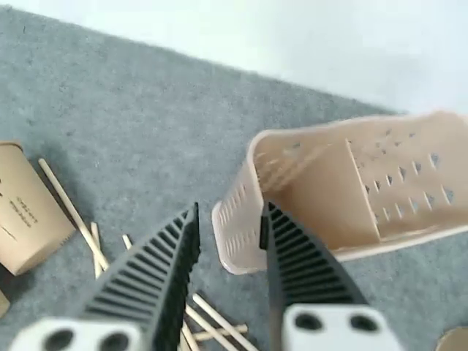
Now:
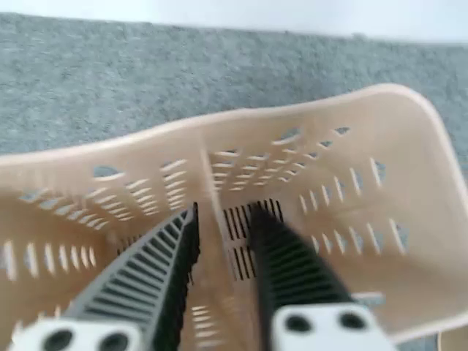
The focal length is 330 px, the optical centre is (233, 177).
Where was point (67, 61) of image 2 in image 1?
[198, 87]
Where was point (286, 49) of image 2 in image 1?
[352, 111]
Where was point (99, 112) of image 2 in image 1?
[214, 128]
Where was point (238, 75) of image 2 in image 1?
[315, 123]
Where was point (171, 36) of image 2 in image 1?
[271, 85]
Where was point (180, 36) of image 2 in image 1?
[278, 87]
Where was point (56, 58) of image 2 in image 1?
[190, 84]
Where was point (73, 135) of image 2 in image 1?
[194, 140]
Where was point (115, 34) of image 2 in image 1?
[232, 76]
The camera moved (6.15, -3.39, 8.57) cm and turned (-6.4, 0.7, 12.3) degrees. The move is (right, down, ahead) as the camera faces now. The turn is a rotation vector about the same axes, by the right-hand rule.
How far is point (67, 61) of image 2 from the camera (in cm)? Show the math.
In image 1: (198, 87)
Lens distortion: small
Without the rotation = (198, 87) rotated by (6.4, -0.7, -12.3) degrees = (169, 57)
Shift in x = 169 - 67 = 102 px
Pixels from centre = 169 - 233 = -64 px
Depth = (focal length × move right - pixels from centre × move ahead) / shift = (330 × 6.15 - (-64) × 8.57) / 102 = (2029.5 - (-548.48)) / 102 = 2577.98 / 102 = 25.3 cm
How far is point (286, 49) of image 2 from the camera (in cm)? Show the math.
In image 1: (352, 111)
Lens distortion: small
Without the rotation = (352, 111) rotated by (6.4, -0.7, -12.3) degrees = (330, 48)
Shift in x = 330 - 286 = 44 px
Pixels from centre = 330 - 233 = 97 px
Depth = (focal length × move right - pixels from centre × move ahead) / shift = (330 × 6.15 - 97 × 8.57) / 44 = (2029.5 - 831.29) / 44 = 1198.21 / 44 = 27.2 cm
